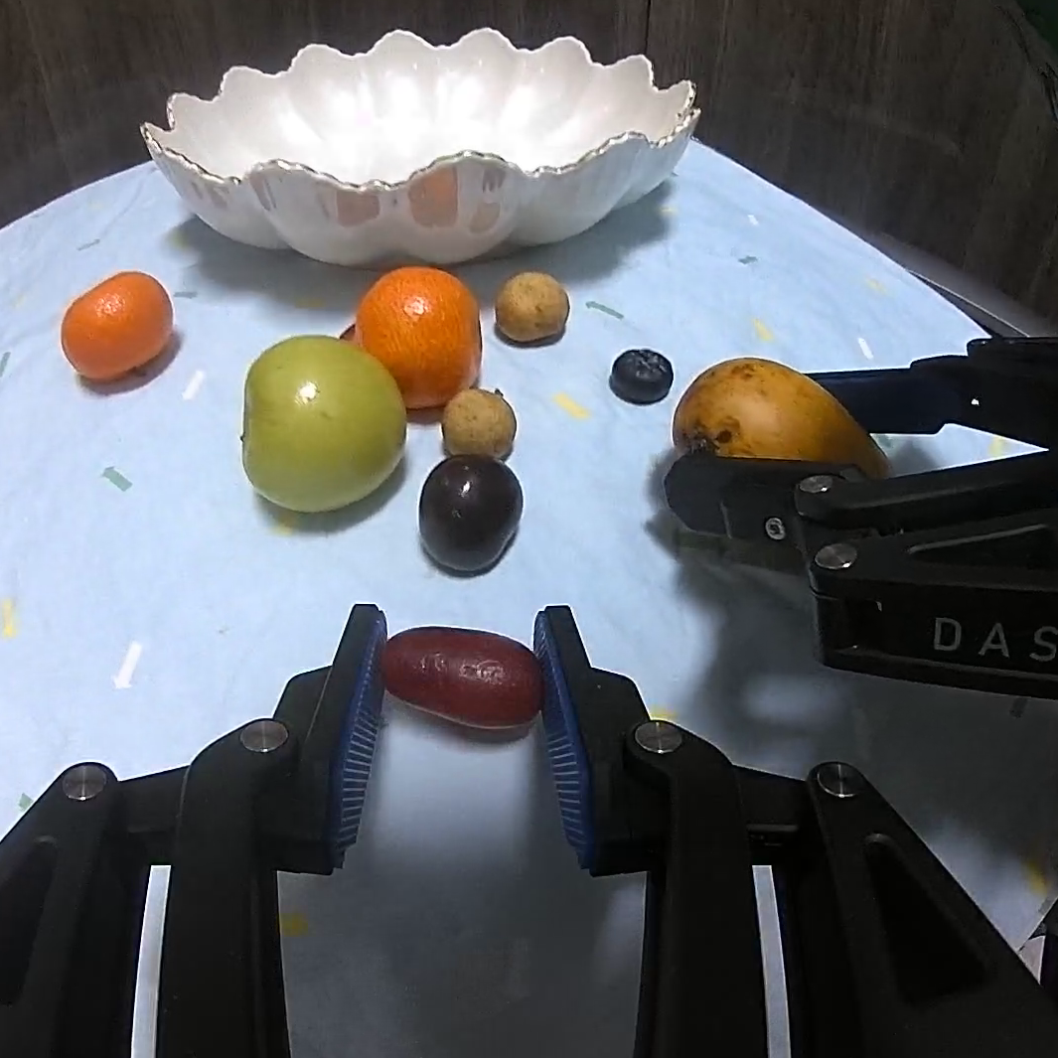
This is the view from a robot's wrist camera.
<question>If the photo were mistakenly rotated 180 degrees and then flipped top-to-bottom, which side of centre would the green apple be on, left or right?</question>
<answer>right</answer>
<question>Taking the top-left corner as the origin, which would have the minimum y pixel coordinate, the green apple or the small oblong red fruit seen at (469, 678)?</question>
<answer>the green apple</answer>
